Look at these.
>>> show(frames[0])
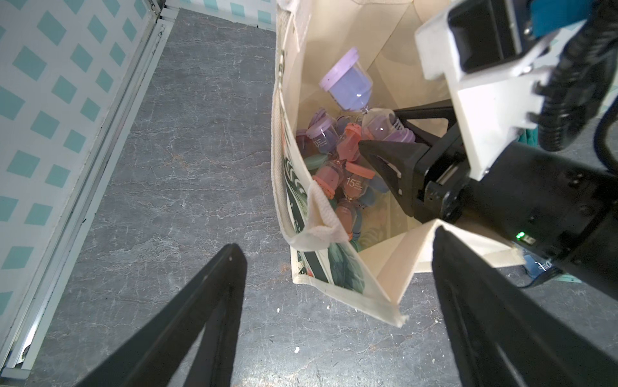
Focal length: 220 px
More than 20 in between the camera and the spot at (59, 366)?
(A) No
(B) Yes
A
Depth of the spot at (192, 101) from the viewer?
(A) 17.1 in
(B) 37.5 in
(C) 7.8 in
A
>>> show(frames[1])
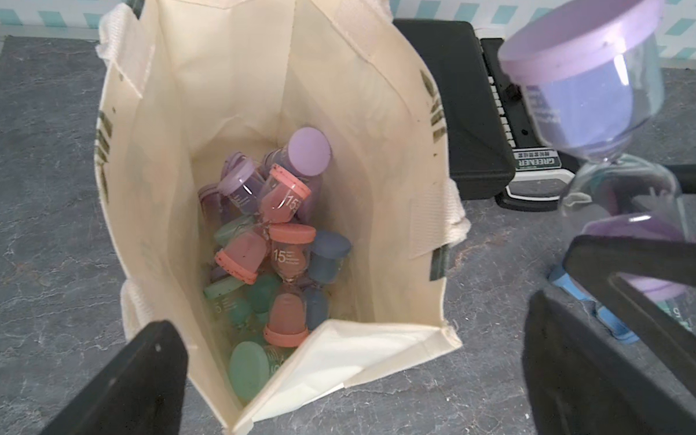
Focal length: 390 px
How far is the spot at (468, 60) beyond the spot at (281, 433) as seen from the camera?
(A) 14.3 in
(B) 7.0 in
B
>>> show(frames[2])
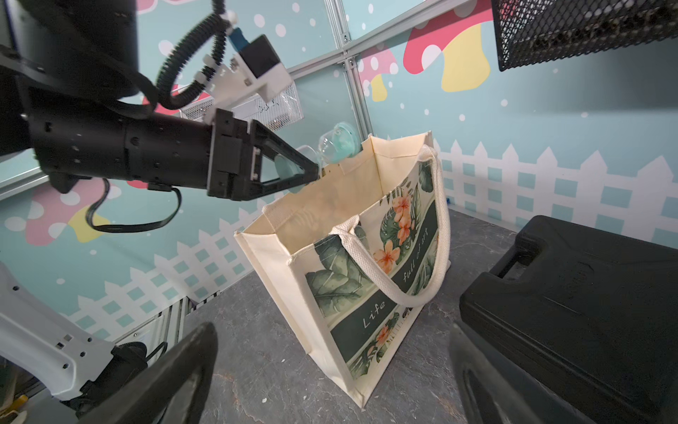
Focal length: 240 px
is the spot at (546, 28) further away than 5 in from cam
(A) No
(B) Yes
B
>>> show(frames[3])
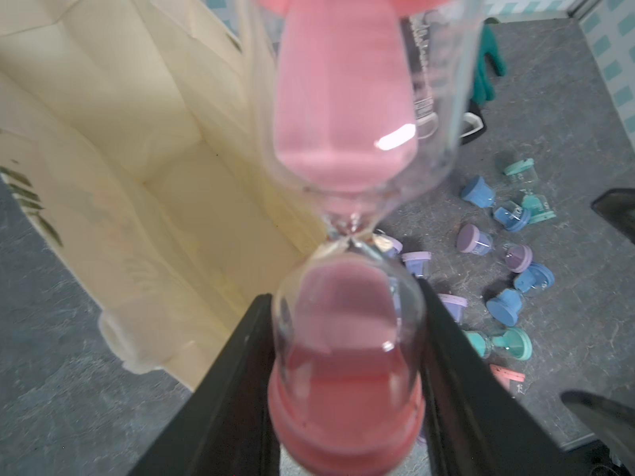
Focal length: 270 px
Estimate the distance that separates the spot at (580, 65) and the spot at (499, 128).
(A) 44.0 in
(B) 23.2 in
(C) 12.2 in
C
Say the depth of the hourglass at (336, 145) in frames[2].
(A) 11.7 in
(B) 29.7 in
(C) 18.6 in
A
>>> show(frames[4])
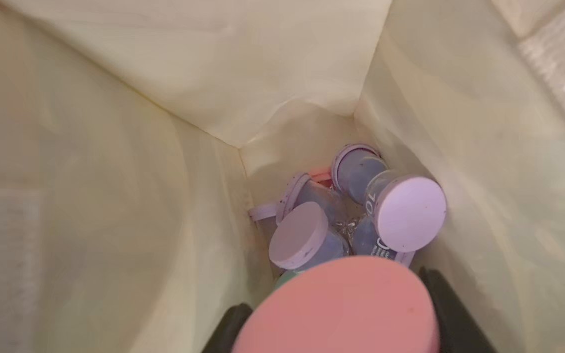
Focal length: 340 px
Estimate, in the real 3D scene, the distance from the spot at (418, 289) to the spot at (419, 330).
0.4 in
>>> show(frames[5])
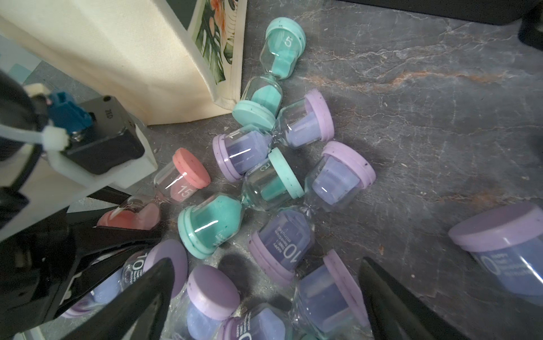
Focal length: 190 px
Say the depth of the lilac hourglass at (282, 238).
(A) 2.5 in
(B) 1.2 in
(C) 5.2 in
C
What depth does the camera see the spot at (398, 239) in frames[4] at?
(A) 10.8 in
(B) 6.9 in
B
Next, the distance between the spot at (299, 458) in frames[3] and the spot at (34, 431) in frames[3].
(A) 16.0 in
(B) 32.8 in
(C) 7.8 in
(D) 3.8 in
A
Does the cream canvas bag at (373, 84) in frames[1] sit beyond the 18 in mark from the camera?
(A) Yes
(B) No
B
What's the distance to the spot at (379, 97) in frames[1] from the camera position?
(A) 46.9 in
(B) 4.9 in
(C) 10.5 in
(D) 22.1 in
C
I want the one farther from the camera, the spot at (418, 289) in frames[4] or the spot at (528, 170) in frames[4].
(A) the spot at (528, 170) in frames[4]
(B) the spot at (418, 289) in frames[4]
A
